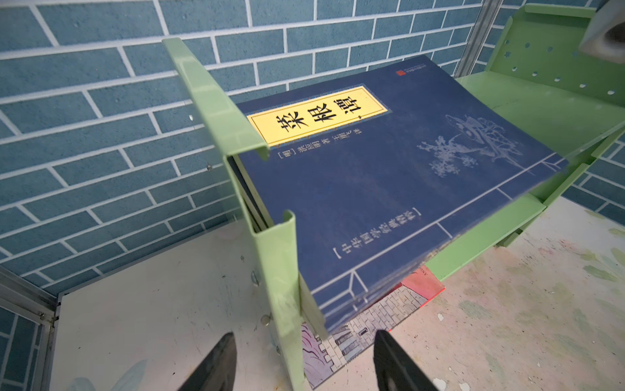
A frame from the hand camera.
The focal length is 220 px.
the blue book @ 395,162 sideways distance from gripper (m; positive means right): 0.061
the blue book @ 395,162 forward distance from tips along the gripper's axis (m): 0.077
the blue book @ 395,162 height off gripper centerline, wrist view (m; count down as positive): -0.052
